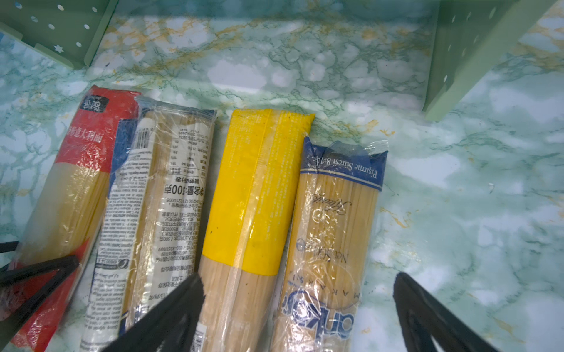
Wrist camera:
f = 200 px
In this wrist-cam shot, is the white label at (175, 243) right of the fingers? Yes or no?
No.
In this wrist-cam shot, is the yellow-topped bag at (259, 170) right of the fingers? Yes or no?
No.
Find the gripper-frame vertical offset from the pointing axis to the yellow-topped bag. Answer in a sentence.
Looking through the wrist camera, the vertical separation between the gripper's forward line and the yellow-topped bag is 0.6 cm up.
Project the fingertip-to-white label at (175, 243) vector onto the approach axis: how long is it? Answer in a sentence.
Looking down the gripper's axis, the fingertips are behind the white label at (175, 243) by 6.7 cm.
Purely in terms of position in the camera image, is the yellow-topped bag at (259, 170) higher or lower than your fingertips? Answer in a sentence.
The yellow-topped bag at (259, 170) is higher in the camera image.
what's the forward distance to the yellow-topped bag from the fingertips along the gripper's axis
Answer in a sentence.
The fingertips would draw level with the yellow-topped bag after a forward move of 10.1 cm.
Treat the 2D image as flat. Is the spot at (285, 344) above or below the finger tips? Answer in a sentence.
The spot at (285, 344) appears below the finger tips in the 2D image.
